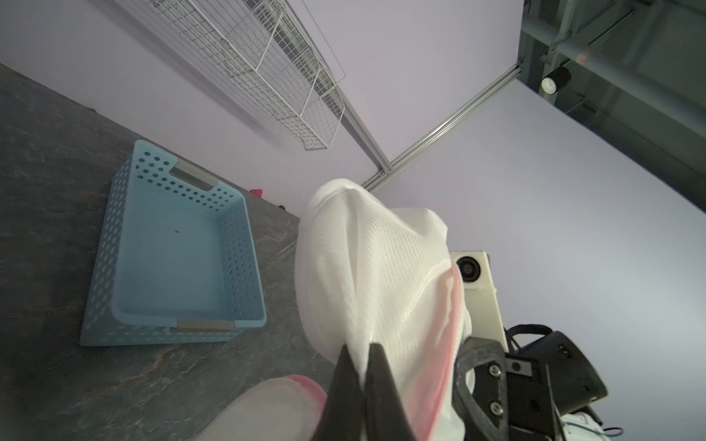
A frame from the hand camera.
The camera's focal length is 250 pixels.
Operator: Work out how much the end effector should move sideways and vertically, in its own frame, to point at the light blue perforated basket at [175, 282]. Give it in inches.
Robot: Left by 12 in, down by 7 in.
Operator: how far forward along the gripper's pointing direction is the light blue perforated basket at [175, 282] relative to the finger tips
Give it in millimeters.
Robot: 255 mm.
